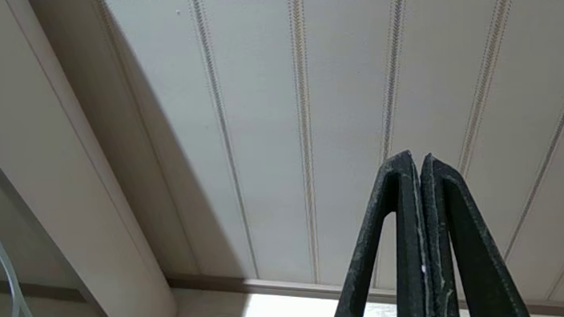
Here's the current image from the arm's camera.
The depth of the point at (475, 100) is 68.2 centimetres.
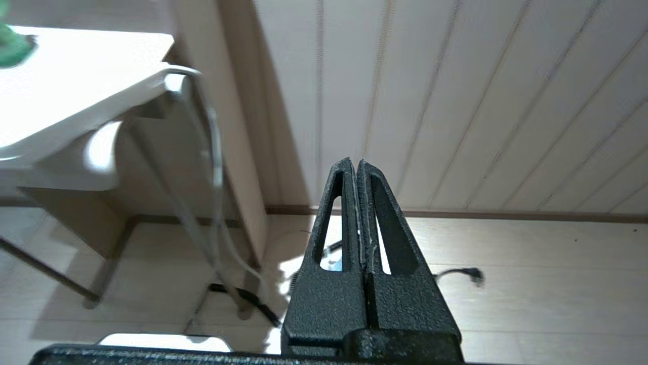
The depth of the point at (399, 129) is 83.0 centimetres.
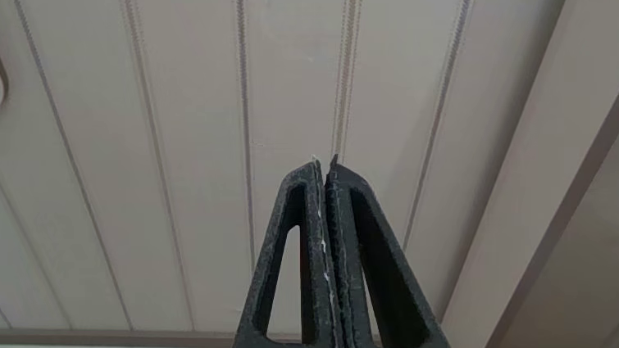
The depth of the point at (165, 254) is 85.1 centimetres.
